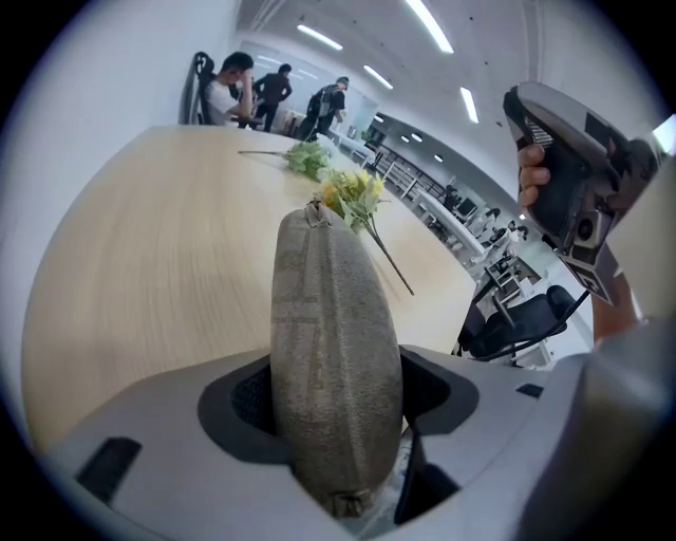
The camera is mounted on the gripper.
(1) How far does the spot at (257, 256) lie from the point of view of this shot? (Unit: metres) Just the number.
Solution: 0.180
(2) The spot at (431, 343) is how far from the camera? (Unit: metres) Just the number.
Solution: 0.213
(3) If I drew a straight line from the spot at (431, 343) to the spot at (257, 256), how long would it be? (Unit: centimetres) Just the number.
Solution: 27.7
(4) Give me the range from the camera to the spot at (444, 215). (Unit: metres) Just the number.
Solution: 1.328
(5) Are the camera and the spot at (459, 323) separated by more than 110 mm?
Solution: Yes.
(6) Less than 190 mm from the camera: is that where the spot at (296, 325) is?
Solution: Yes.
